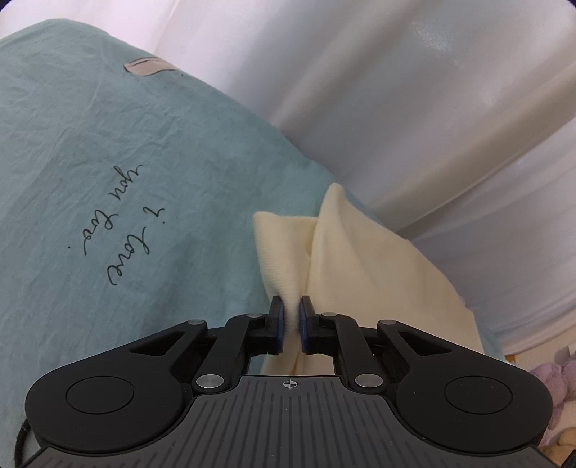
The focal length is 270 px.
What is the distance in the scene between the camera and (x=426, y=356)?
0.214 ft

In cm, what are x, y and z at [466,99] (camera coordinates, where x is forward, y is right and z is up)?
(23.2, 20.8, 16.0)

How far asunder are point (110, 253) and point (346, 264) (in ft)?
0.528

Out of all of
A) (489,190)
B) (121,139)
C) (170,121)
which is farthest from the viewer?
(489,190)

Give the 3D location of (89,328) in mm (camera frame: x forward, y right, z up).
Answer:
(104, -102, -47)

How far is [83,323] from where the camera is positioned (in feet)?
0.339

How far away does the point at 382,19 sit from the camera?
0.194m

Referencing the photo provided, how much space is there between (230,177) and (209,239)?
0.066 meters

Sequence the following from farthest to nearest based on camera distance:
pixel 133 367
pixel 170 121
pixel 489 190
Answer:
pixel 489 190 → pixel 170 121 → pixel 133 367

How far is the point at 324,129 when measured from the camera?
310 millimetres

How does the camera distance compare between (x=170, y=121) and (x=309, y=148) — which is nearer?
(x=170, y=121)

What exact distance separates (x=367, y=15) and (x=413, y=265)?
286 mm

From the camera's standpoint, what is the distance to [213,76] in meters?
0.287

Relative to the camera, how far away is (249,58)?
0.266m

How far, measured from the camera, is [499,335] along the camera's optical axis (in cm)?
63.1

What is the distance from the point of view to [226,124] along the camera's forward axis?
0.818 feet

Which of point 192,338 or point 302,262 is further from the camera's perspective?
point 302,262

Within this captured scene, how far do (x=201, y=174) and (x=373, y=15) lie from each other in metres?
0.238

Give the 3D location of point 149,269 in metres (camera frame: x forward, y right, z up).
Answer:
(0.143, -0.081, -0.019)

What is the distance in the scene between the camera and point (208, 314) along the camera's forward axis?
0.153m

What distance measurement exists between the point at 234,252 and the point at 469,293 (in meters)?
0.597

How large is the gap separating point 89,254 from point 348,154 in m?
0.305
